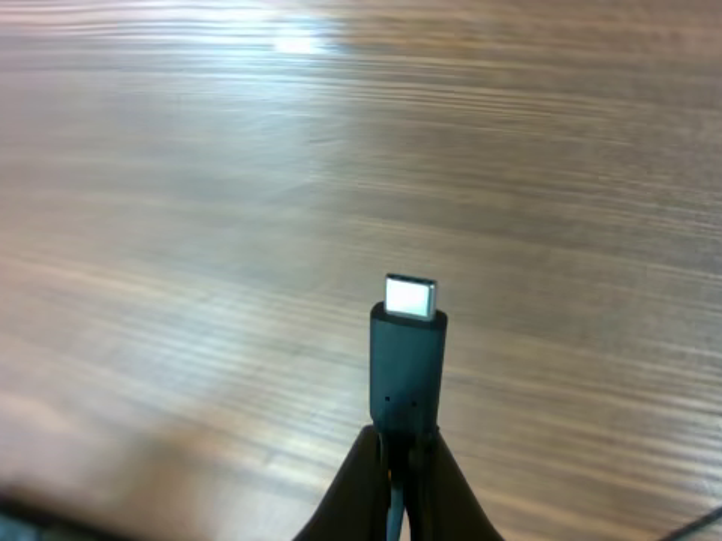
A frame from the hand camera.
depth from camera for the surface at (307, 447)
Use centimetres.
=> 30
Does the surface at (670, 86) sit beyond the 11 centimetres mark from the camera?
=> Yes
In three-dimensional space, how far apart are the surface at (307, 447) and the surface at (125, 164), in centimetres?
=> 20
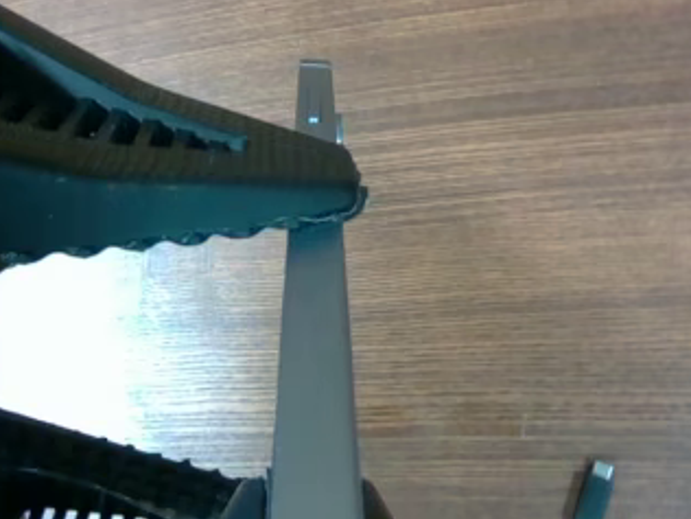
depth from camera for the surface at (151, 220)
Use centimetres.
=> 8
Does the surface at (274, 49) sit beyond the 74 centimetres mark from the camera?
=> No
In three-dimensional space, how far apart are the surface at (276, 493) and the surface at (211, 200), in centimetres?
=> 3
